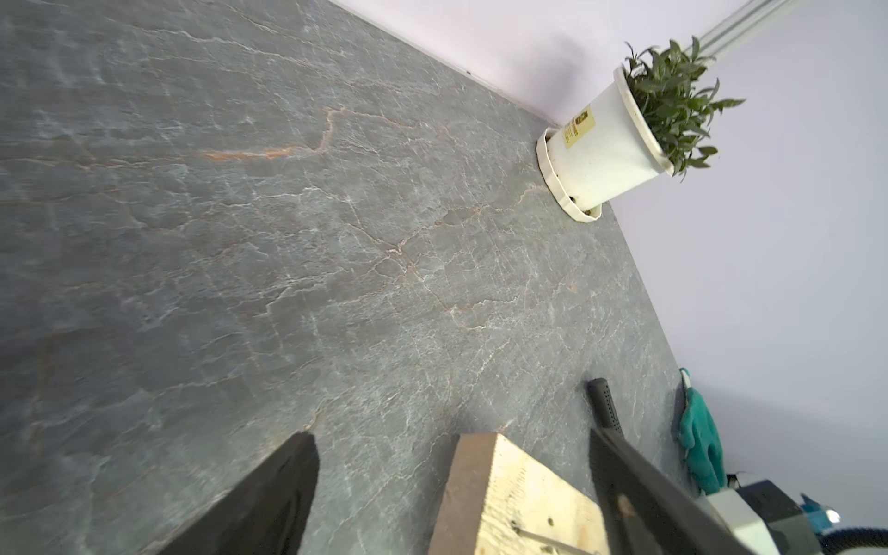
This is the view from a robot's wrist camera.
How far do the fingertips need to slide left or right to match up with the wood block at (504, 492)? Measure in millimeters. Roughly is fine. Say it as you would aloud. right thirty-four millimetres
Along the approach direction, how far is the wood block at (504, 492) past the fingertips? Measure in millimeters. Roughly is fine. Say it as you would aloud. fifty-one millimetres
